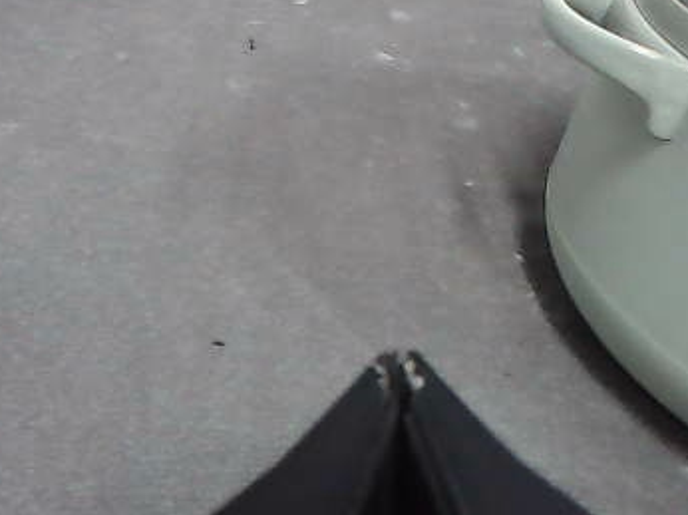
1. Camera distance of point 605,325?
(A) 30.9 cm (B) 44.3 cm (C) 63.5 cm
A
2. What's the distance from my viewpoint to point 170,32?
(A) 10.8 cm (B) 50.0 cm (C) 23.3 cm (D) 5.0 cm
B
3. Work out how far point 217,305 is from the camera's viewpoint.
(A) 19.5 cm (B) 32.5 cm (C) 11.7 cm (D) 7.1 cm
B
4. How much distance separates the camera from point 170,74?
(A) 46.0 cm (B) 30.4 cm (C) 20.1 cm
A
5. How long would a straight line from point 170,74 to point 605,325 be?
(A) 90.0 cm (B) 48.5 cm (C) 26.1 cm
C
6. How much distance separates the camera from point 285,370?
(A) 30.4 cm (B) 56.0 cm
A
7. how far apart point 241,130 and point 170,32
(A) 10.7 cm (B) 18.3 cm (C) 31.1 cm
A
